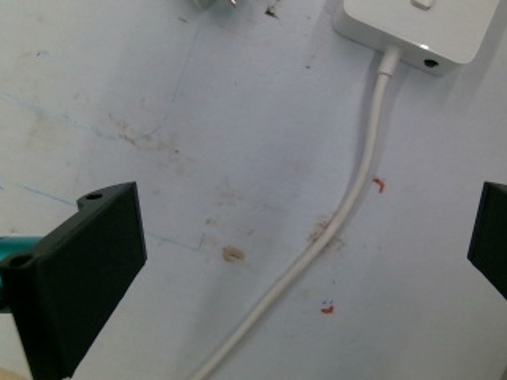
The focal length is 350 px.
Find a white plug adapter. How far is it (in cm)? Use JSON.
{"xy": [438, 27], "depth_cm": 20.0}
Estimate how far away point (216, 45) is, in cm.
22.5
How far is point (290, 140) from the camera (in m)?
0.233
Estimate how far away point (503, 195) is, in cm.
8.7
